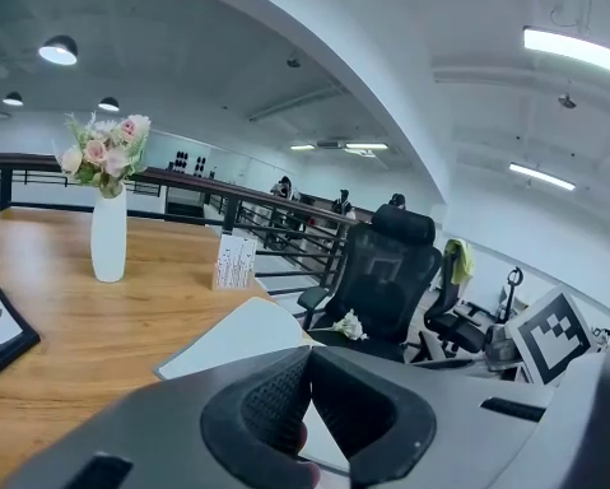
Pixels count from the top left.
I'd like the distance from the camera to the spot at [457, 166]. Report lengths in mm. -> 3740mm
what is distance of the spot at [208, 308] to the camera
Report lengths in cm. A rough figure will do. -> 36cm
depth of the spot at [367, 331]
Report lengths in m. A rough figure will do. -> 0.96m
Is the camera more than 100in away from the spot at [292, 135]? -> yes
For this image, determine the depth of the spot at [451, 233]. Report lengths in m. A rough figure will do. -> 3.87m
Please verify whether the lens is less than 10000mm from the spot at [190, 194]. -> yes
